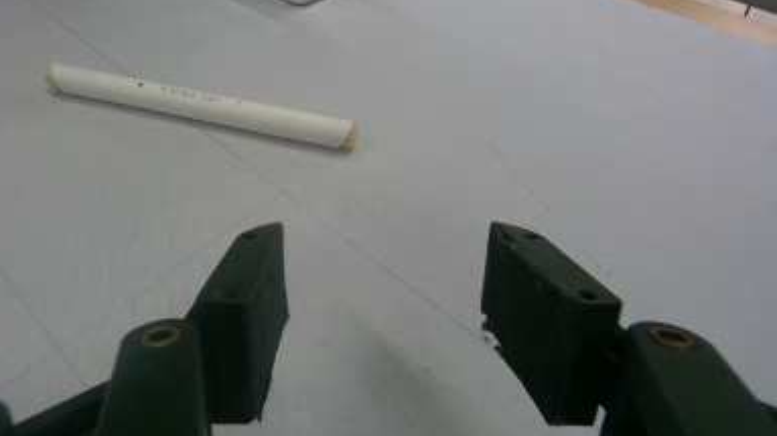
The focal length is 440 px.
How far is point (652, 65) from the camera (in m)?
0.255
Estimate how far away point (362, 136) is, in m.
0.200
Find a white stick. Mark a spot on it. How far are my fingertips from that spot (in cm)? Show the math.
Where the fingertips would meet: at (380, 266), depth ≈ 11.2 cm
White stick: at (232, 112), depth ≈ 19.1 cm
Ahead = object depth - fingertip depth = 19.1 - 11.2 = 7.9 cm
Right of the fingertips ≈ -5.8 cm
Down from the fingertips ≈ -6.1 cm
Straight-line distance = √(ahead² + right² + down²) = √(7.9² + (-5.8)² + (-6.1)²) = 11.5 cm
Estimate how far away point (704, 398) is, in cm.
5.3
